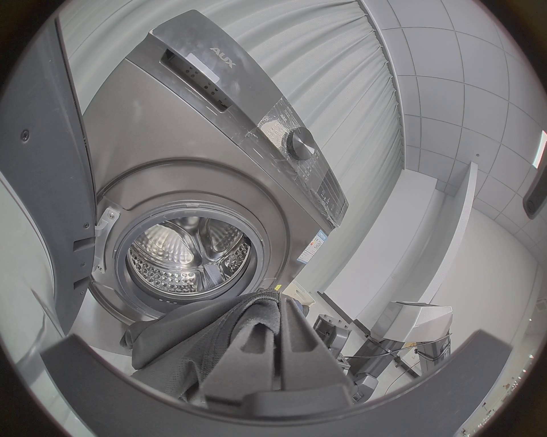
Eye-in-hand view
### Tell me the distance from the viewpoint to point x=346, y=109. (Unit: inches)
37.7in, roughly.

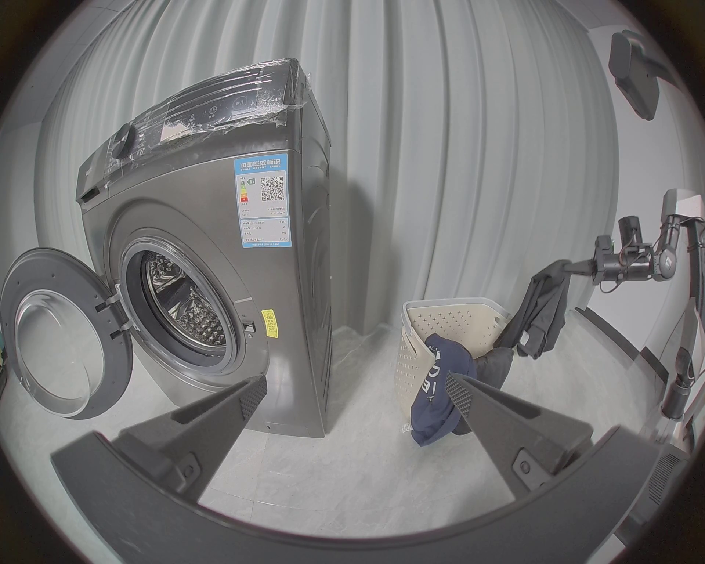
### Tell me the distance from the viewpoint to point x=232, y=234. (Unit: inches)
8.7in, roughly.

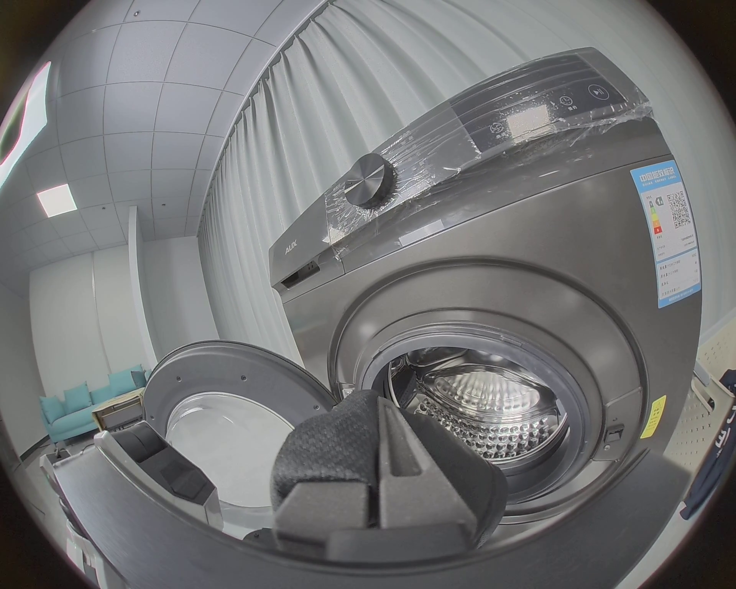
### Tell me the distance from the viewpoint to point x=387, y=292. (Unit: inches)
9.4in, roughly.

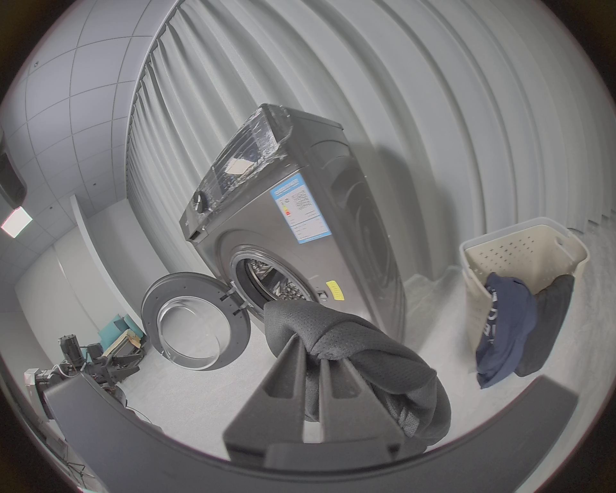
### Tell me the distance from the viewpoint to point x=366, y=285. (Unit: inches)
12.8in, roughly.

